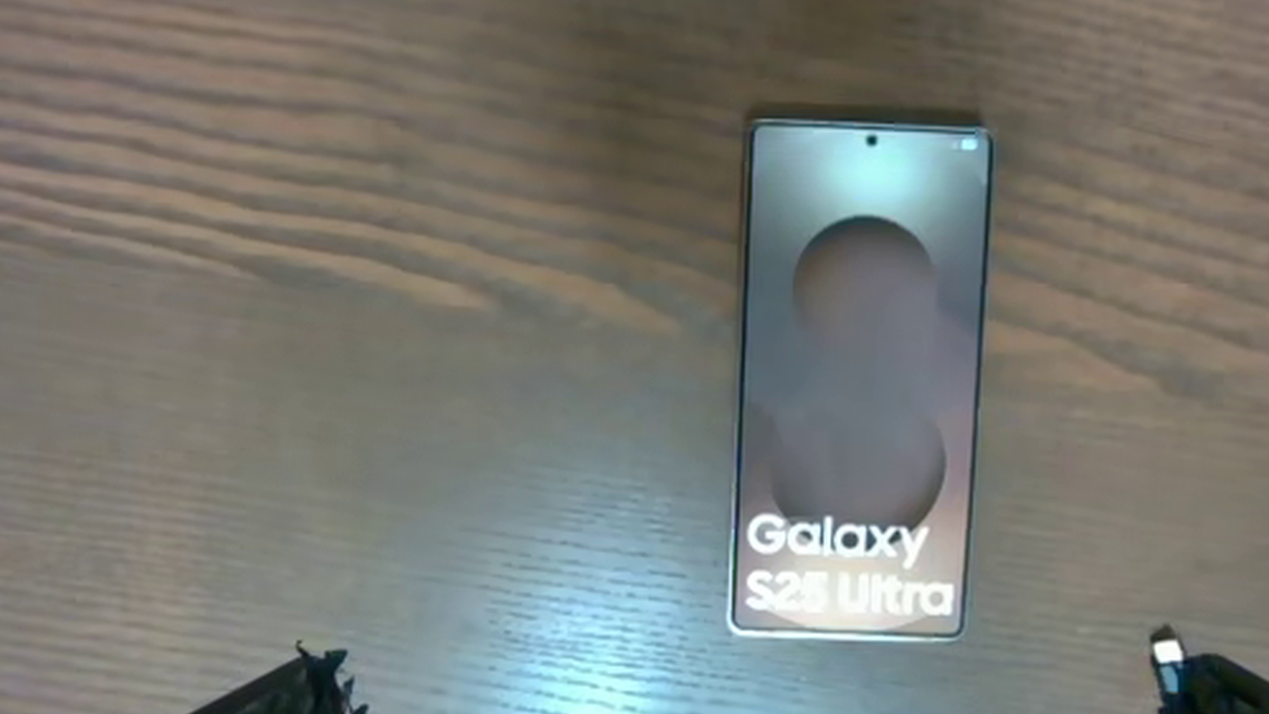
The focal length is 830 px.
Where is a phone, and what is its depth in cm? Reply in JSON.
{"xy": [864, 186], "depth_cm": 25.2}
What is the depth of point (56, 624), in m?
0.27
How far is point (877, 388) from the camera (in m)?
0.26
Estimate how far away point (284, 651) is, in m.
0.27
